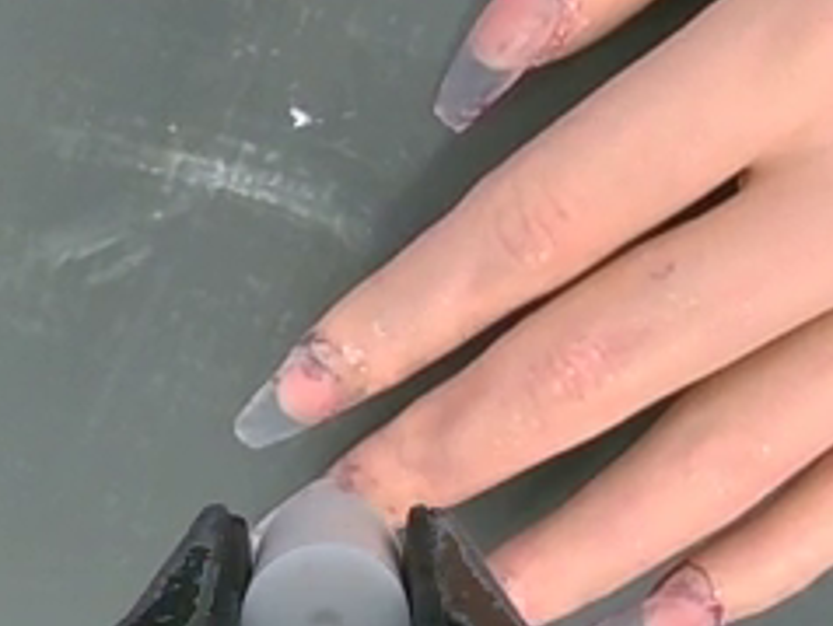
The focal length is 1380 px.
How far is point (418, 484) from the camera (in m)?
0.18
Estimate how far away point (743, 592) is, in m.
0.18
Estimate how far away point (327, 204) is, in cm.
19.6
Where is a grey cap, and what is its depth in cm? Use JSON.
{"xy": [327, 610], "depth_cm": 11.8}
